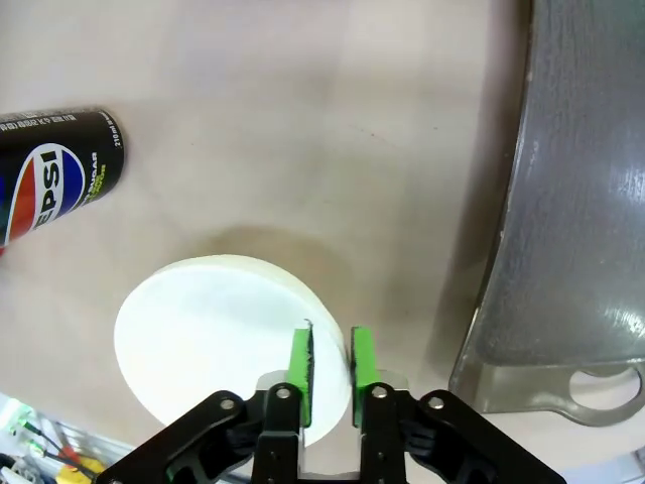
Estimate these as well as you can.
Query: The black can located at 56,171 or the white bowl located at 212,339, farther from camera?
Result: white bowl
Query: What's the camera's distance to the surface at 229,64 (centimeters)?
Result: 14.7
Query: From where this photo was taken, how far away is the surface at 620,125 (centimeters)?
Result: 14.1
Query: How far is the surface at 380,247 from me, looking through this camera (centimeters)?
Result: 17.8
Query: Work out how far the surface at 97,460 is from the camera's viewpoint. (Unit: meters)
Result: 0.509
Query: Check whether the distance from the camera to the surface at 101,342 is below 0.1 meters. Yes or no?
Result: no
